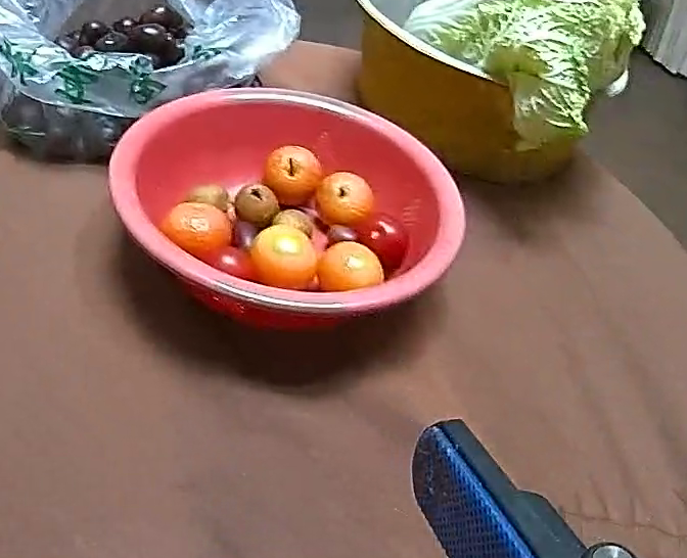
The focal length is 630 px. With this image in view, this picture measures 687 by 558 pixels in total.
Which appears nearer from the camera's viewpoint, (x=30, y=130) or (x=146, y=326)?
(x=146, y=326)

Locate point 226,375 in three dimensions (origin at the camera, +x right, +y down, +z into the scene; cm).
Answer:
(-5.7, 4.8, 30.8)

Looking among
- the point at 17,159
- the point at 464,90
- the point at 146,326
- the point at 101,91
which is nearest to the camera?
the point at 146,326

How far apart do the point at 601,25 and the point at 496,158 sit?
0.139 m

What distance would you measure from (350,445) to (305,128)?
21.7 centimetres

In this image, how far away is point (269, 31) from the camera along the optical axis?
42.4 cm

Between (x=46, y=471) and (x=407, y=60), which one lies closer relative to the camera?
(x=46, y=471)

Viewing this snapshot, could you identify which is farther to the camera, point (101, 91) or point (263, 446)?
point (101, 91)

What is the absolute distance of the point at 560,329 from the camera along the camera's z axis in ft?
1.275

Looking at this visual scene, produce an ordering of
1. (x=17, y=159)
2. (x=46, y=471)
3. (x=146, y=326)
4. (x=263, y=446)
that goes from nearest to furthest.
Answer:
(x=46, y=471), (x=263, y=446), (x=146, y=326), (x=17, y=159)

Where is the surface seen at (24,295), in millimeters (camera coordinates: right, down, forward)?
(-171, 10, 310)

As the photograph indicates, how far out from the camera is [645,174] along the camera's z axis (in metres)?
1.656

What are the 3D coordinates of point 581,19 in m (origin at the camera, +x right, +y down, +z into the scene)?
(0.168, -0.162, 0.376)

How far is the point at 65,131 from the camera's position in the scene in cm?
38.8

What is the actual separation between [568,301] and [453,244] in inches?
5.14

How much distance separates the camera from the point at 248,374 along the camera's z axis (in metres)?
0.311

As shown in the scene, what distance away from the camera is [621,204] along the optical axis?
52.4cm

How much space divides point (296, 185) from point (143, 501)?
0.221 m

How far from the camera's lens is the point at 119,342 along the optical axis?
306 mm

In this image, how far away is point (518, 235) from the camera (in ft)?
1.478

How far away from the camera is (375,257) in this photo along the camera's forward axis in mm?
365

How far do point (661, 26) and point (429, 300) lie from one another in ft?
8.400

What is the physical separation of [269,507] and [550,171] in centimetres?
37.8
